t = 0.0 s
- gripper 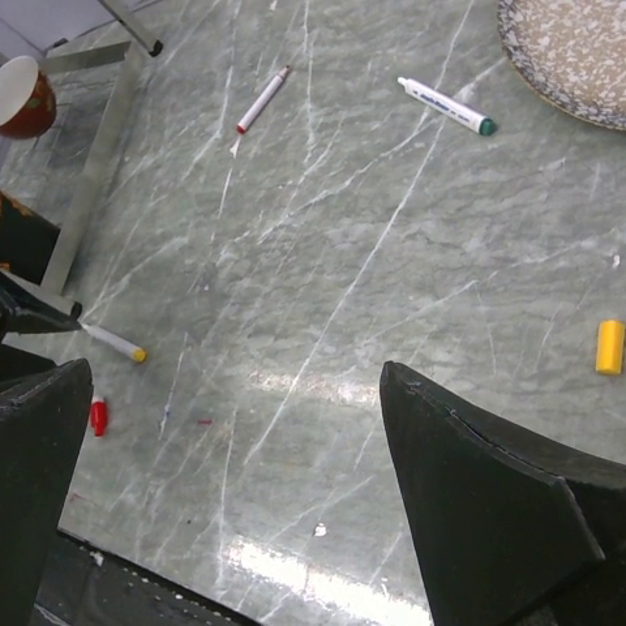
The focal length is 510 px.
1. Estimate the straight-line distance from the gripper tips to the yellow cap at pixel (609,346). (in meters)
around 0.261 m
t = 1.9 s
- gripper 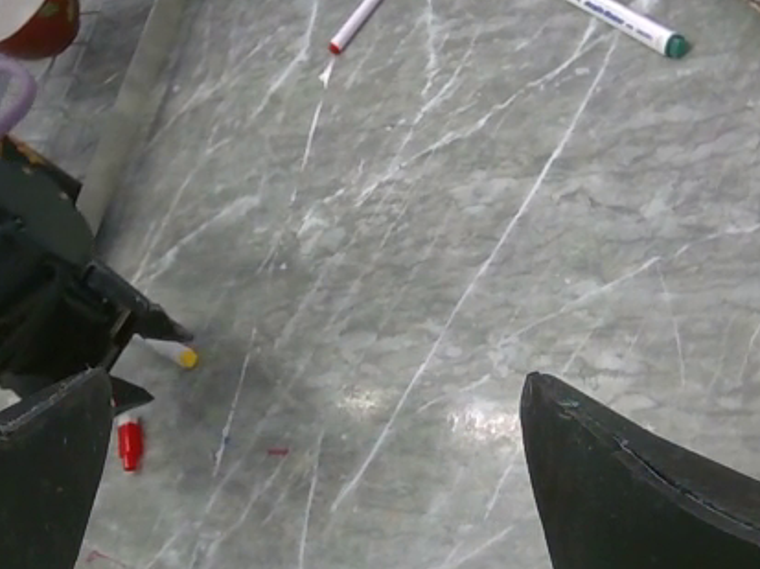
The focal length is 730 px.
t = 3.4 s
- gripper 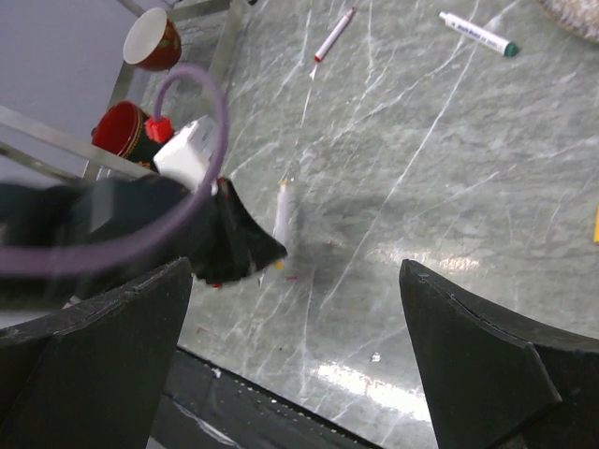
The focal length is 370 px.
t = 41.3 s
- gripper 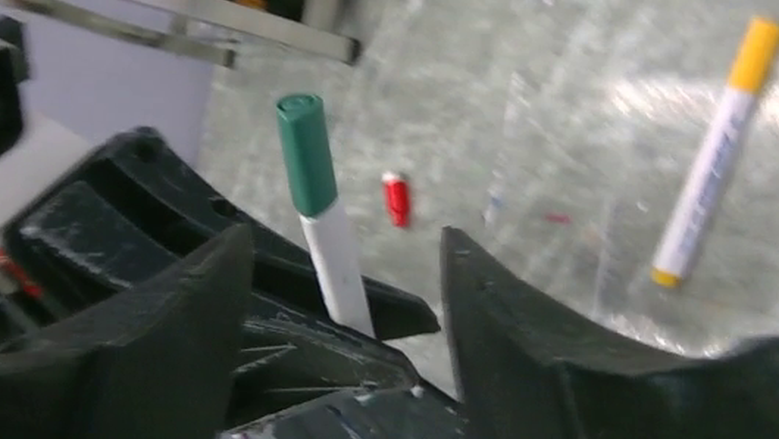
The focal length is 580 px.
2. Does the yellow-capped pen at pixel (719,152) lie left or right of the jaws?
right
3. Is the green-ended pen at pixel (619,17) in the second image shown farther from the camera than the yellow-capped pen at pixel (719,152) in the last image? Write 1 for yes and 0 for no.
1
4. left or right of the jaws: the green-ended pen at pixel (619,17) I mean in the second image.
right
